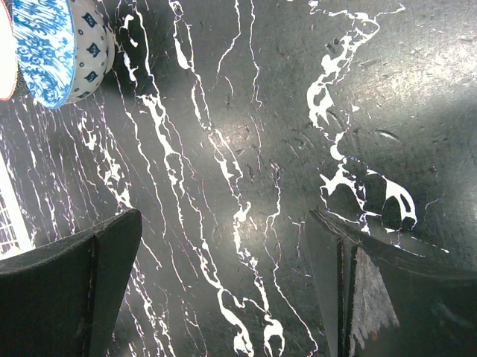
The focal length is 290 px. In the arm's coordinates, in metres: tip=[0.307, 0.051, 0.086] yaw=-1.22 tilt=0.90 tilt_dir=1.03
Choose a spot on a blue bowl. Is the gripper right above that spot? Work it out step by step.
Blue bowl: at (43, 25)
Going straight down, the gripper lands at: (289, 187)
Gap right in the image ≈ -0.258 m
Gap up in the image ≈ 0.135 m
Image right, in the arm's axes = (cos(yaw), sin(yaw)) = (cos(-1.22), sin(-1.22)) = (0.344, -0.939)
Image up, in the arm's axes = (-sin(yaw), cos(yaw)) = (0.939, 0.344)
Move = gap right × image right + gap up × image up = -0.258 × (0.344, -0.939) + 0.135 × (0.939, 0.344) = (0.038, 0.289) m
New position = tip + move = (0.307, 0.051) + (0.038, 0.289) = (0.345, 0.340) m
Distance to move = √(0.038² + 0.289²) = 0.291 m
Lined up (within 0.02 m)? 0.291 ≥ 0.02, so no
